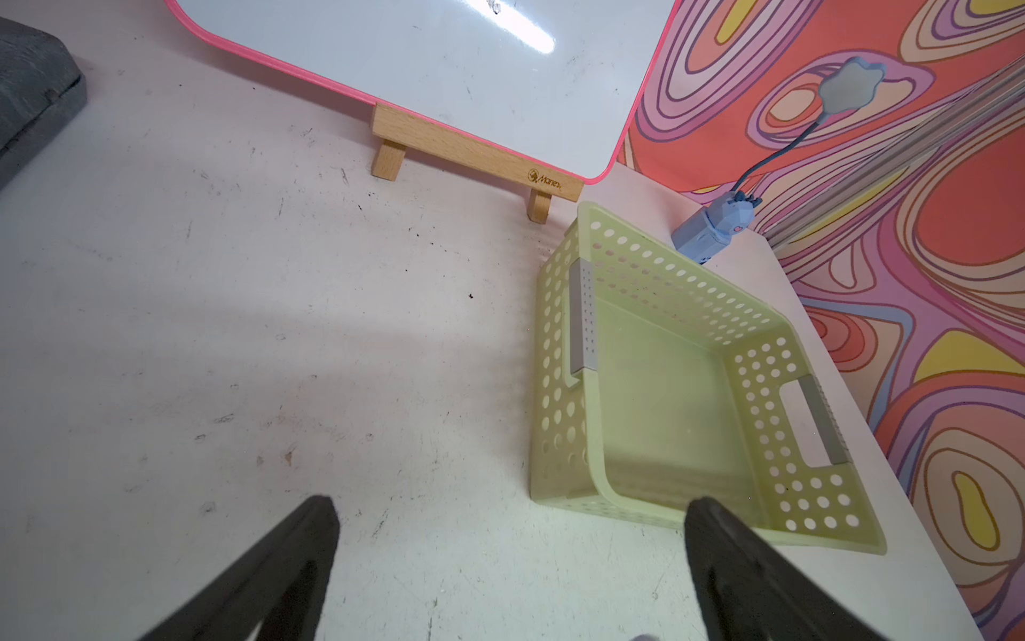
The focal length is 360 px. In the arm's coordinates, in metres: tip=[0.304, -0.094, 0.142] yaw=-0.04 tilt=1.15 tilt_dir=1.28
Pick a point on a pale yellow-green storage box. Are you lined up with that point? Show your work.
Pale yellow-green storage box: pixel (667, 359)
Spot straight below the gripper: (393, 553)
Offset right in the image: about 0.257 m
Offset up in the image: about 0.173 m
Image right, in the arm's axes = (cos(yaw), sin(yaw)) = (cos(-0.04), sin(-0.04)) = (0.999, -0.040)
Image up, in the arm's axes = (-sin(yaw), cos(yaw)) = (0.040, 0.999)
Move = offset right * image right + offset up * image up = 0.257 * (0.999, -0.040) + 0.173 * (0.040, 0.999) = (0.264, 0.163) m
Target = tip + move = (0.304, -0.094) + (0.264, 0.163) = (0.568, 0.069) m
Length of the move = sqrt(0.264^2 + 0.163^2) = 0.310 m
Lined up (within 0.02 m)? 0.310 >= 0.02, so no
